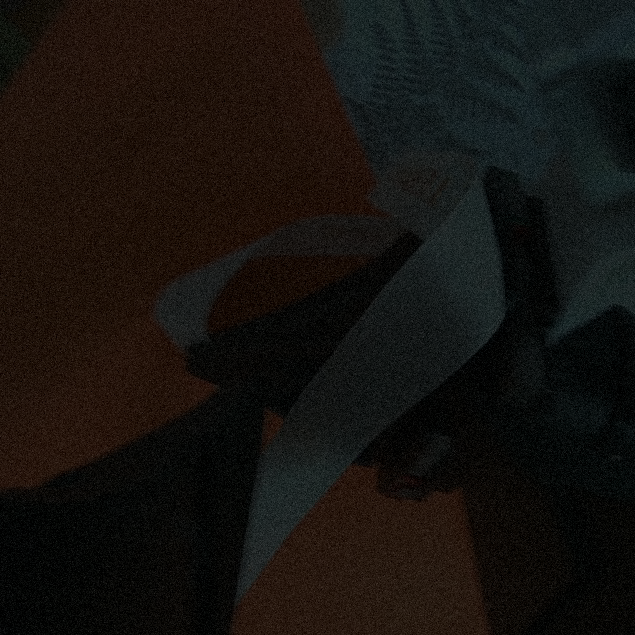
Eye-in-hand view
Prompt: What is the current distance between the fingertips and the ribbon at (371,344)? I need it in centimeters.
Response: The straight-line distance between the gripper tips and the ribbon at (371,344) is 1.5 cm.

